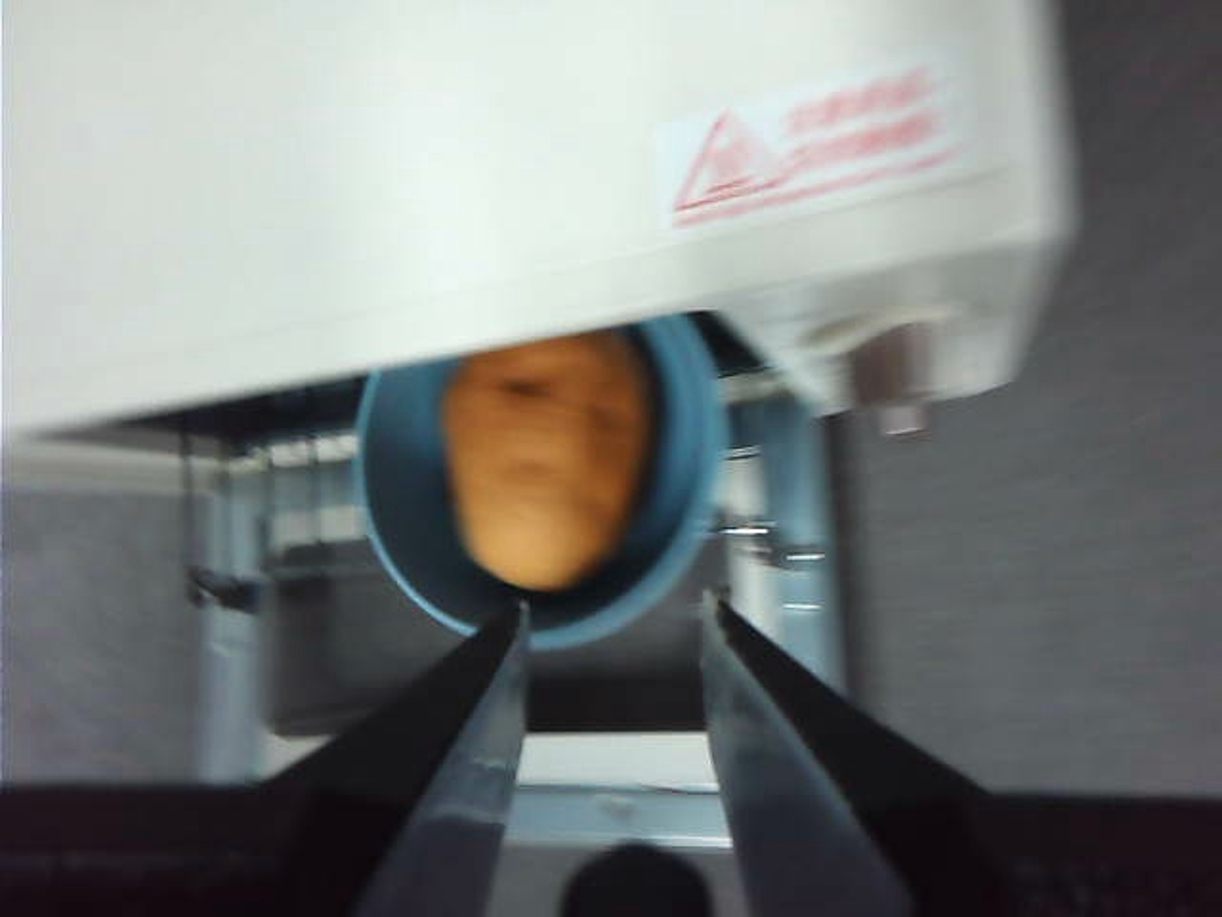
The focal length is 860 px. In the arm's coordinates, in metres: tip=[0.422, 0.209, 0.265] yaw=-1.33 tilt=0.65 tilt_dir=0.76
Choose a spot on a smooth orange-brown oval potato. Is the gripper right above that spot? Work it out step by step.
Smooth orange-brown oval potato: at (545, 419)
Where the gripper would land: (808, 622)
Gap right in the picture ~ -0.057 m
Gap up in the picture ~ 0.056 m
Picture right, in the arm's axes = (cos(yaw), sin(yaw)) = (cos(-1.33), sin(-1.33)) = (0.238, -0.971)
Picture up, in the arm's axes = (-sin(yaw), cos(yaw)) = (0.971, 0.238)
Move = gap right * picture right + gap up * picture up = -0.057 * (0.238, -0.971) + 0.056 * (0.971, 0.238) = (0.041, 0.069) m
Goal = tip + move = (0.422, 0.209) + (0.041, 0.069) = (0.463, 0.278) m
Length of the move = sqrt(0.041**2 + 0.069**2) = 0.080 m
Lined up (within 0.02 m)? 0.080 >= 0.02, so no
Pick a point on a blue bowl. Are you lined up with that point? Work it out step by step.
Blue bowl: at (401, 463)
Where the gripper would land: (808, 622)
Gap right in the picture ~ -0.121 m
Gap up in the picture ~ 0.050 m
Picture right, in the arm's axes = (cos(yaw), sin(yaw)) = (cos(-1.33), sin(-1.33)) = (0.238, -0.971)
Picture up, in the arm's axes = (-sin(yaw), cos(yaw)) = (0.971, 0.238)
Move = gap right * picture right + gap up * picture up = -0.121 * (0.238, -0.971) + 0.050 * (0.971, 0.238) = (0.020, 0.129) m
Goal = tip + move = (0.422, 0.209) + (0.020, 0.129) = (0.442, 0.338) m
Length of the move = sqrt(0.020**2 + 0.129**2) = 0.131 m
Lined up (within 0.02 m)? 0.131 >= 0.02, so no
